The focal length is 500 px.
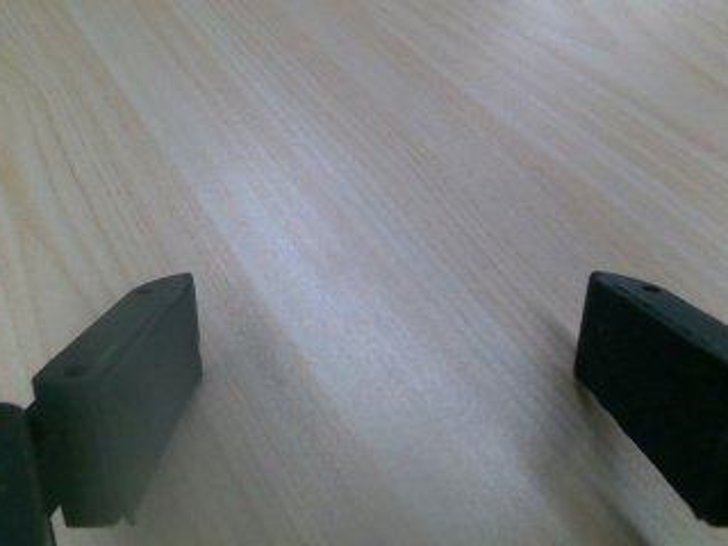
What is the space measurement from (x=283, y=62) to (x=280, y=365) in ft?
0.310

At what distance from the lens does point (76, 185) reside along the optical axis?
12.4 cm

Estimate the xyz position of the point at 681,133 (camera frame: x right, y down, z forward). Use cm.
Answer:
(8.8, -3.9, 13.9)

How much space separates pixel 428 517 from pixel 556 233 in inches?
2.83

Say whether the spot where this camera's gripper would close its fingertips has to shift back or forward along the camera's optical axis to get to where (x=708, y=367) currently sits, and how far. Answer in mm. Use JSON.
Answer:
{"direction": "back", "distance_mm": 46}

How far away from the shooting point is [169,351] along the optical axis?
74mm

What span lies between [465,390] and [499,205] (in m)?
0.049

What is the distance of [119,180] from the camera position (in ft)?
0.412

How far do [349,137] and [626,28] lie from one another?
101 millimetres

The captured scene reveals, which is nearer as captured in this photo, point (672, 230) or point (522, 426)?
point (522, 426)

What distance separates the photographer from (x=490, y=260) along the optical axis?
0.386 ft

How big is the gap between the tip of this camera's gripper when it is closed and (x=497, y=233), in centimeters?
3.3

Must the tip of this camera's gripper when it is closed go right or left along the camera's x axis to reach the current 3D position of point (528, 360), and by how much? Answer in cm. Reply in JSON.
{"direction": "right", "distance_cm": 3.0}

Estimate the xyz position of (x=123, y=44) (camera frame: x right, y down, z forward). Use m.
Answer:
(-0.075, -0.072, 0.151)

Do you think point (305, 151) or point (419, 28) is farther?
point (419, 28)

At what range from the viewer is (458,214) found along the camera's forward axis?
0.124m

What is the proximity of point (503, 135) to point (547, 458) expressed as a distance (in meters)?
0.084

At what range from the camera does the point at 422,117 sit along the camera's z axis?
13.9 cm

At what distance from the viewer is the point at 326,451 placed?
3.78 inches

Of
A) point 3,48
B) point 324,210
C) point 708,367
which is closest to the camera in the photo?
point 708,367

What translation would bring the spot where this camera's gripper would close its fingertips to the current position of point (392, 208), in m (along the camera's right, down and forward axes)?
(0.003, -0.023, 0.012)

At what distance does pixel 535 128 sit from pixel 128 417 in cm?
12.4

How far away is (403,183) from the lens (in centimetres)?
12.8

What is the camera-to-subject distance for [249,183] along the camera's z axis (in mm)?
126

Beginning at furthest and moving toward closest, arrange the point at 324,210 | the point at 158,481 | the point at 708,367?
the point at 324,210 → the point at 158,481 → the point at 708,367

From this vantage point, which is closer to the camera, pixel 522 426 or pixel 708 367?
pixel 708 367

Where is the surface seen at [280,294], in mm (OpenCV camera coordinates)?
(-19, 5, 112)
